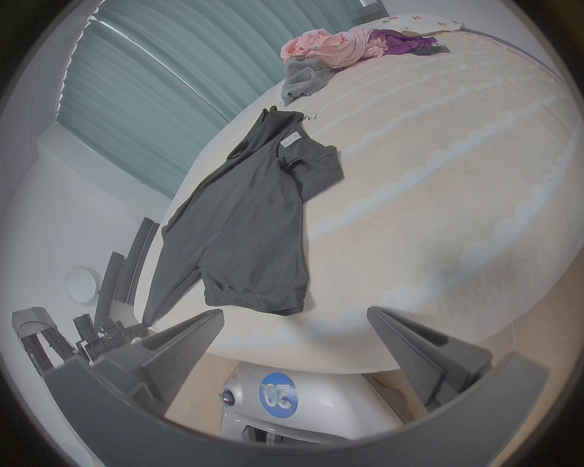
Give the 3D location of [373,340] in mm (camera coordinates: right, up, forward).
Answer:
(52, -68, 81)

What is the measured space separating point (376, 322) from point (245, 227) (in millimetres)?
162

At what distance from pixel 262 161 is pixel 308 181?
0.415 ft

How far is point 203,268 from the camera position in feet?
0.674

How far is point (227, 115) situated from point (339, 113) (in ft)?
5.354

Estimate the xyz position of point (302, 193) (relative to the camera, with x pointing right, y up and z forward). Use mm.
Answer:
(11, 42, 162)

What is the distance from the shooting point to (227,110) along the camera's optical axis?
1.238m

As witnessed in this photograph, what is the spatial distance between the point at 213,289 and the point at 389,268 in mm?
177

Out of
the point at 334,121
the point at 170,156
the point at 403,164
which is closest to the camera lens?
the point at 403,164

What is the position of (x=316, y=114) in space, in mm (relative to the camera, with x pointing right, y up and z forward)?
(43, 211, 238)

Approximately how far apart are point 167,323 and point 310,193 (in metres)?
0.360

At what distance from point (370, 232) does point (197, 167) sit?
103.5cm

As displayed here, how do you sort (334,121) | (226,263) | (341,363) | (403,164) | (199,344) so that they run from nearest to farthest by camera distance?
1. (199,344)
2. (341,363)
3. (403,164)
4. (226,263)
5. (334,121)

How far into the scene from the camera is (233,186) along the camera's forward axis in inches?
11.19

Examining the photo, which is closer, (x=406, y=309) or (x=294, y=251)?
(x=406, y=309)

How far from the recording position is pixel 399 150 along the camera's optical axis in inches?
4.71

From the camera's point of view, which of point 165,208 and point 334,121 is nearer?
point 334,121

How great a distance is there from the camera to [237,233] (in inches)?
7.50

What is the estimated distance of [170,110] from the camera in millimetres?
1116

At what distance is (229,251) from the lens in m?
0.183

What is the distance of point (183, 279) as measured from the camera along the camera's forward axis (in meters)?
0.241

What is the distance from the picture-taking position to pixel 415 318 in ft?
0.235
